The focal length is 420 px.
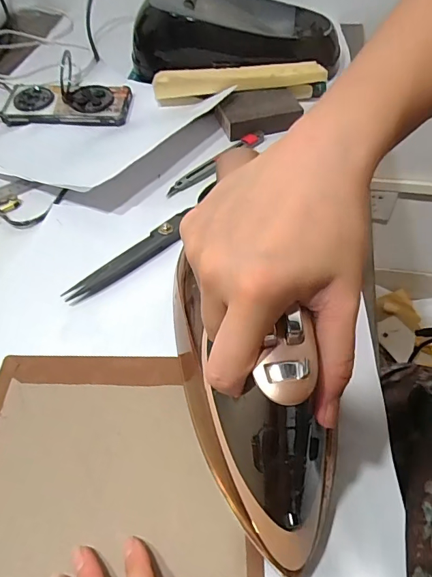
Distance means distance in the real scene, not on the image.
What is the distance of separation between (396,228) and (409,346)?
34.0cm

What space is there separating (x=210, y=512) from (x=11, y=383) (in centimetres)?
18.3

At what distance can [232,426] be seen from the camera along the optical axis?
0.256 metres

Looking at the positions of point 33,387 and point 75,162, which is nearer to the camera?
point 33,387

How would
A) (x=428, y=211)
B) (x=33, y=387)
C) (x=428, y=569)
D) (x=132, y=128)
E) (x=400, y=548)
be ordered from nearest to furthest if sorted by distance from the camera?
(x=428, y=569) < (x=400, y=548) < (x=33, y=387) < (x=132, y=128) < (x=428, y=211)

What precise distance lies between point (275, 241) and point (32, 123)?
520 millimetres

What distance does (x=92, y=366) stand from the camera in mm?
338

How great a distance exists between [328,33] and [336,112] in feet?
1.681

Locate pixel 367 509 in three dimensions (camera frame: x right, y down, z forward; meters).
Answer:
(0.097, 0.142, 0.265)

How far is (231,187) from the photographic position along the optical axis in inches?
8.50

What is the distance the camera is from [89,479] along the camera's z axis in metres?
0.290

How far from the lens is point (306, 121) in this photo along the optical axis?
0.729 ft

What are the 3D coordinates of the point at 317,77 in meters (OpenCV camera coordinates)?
(0.137, -0.283, 0.564)

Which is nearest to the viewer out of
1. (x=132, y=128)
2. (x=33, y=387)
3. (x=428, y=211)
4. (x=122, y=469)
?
(x=122, y=469)

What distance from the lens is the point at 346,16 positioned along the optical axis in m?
1.016

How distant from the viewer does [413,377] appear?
0.468 meters

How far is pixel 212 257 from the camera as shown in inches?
7.43

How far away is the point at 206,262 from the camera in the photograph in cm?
18.9

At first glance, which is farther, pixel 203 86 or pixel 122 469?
pixel 203 86

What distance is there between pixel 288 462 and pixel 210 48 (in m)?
0.617

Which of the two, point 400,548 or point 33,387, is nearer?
point 400,548

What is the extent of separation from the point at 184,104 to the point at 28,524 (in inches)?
21.43

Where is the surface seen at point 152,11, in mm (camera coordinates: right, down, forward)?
(-88, -384, 586)
